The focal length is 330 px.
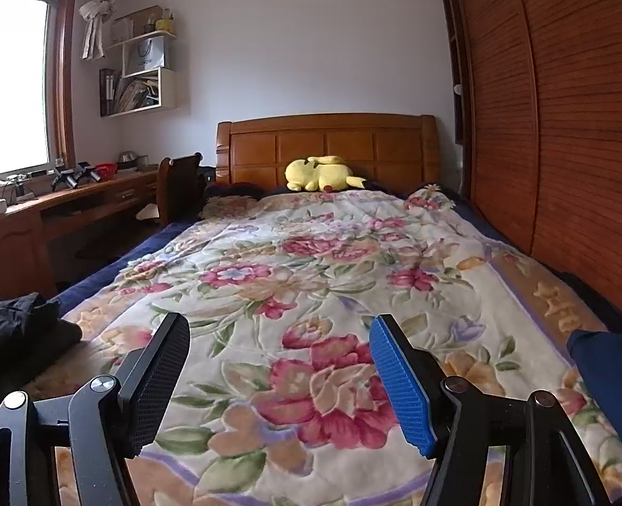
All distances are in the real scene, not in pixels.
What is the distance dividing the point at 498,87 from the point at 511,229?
0.605 meters

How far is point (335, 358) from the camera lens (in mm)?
472

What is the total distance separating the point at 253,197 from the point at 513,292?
1447 millimetres

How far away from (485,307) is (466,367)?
0.196 meters

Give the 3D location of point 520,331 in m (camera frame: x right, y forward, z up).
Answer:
(0.358, 0.477, -0.137)

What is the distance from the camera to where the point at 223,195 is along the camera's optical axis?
1813mm

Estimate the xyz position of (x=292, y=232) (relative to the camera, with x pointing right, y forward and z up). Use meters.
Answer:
(-0.066, 1.205, 0.075)

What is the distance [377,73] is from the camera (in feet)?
6.030

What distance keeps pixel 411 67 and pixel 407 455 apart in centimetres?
209.7

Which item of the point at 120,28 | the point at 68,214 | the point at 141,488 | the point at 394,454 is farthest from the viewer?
the point at 120,28

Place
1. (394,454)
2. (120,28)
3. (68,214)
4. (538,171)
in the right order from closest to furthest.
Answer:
(394,454) → (538,171) → (68,214) → (120,28)

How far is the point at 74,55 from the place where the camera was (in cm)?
144.4

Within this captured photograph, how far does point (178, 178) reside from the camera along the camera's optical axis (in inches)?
60.24

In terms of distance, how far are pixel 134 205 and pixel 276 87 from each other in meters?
1.157

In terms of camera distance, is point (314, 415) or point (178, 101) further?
point (178, 101)

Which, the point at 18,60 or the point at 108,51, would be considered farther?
the point at 108,51

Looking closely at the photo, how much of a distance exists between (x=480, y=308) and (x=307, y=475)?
1.521 ft

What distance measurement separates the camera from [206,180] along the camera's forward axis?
2046 mm

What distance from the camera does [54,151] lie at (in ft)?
5.029

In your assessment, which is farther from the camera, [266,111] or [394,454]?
[266,111]

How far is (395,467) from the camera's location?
273mm

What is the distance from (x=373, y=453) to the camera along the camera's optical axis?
0.295m

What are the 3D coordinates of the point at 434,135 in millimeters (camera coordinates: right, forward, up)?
(764, 1859, 695)
